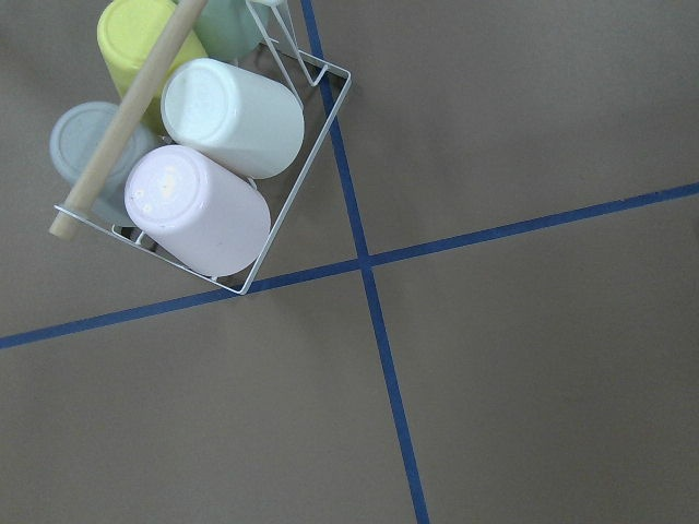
Give me the depth of the surface at [270, 385].
=> 43.6 centimeters.
Estimate the distance between the camera and the surface at [40, 440].
=> 43.8 centimeters.
depth of the surface at [370, 456]
=> 42.3 centimeters.
What distance separates the surface at [439, 335] from the camera?
=> 43.6 centimeters.
Depth estimate for the surface at [475, 322], please.
=> 43.6 centimeters.
